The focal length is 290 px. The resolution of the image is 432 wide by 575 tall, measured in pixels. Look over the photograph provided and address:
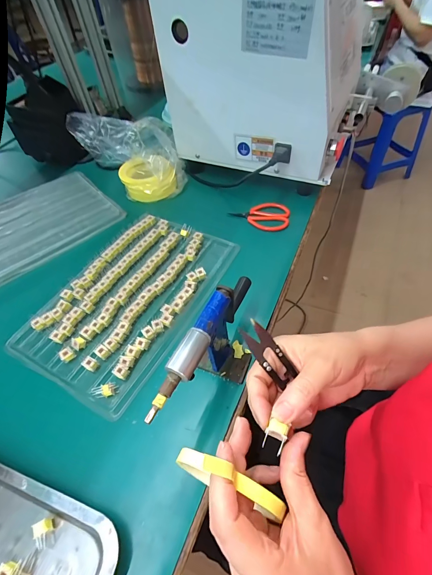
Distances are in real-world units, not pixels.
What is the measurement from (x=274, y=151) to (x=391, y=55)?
1312 mm

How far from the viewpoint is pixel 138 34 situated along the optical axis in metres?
0.866

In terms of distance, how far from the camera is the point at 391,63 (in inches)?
54.16

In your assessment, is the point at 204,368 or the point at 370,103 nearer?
the point at 204,368

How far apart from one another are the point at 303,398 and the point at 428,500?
9.3 cm

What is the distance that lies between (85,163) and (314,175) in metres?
0.532

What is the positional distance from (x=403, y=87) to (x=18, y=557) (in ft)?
3.488

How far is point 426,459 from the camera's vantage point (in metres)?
0.183

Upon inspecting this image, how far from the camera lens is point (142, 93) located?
95.0 centimetres

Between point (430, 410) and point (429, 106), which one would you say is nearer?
point (430, 410)

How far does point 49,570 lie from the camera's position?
0.866 ft

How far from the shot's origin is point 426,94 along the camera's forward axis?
1.321 metres

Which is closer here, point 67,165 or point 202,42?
point 202,42

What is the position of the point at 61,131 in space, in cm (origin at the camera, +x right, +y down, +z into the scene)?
(-35.0, -35.4, 68.6)

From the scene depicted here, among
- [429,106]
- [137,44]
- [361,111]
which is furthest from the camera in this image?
[429,106]

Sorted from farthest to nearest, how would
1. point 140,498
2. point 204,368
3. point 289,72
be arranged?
point 289,72, point 204,368, point 140,498

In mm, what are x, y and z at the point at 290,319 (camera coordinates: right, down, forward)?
(313, 137, 1194)

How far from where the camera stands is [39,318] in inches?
16.79

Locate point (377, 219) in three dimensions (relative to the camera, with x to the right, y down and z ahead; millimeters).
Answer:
(935, -390, 1661)

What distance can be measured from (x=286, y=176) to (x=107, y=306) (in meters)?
0.396

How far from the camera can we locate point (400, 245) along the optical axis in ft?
5.362

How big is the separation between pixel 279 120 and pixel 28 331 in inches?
20.39

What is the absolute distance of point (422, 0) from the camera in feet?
3.738
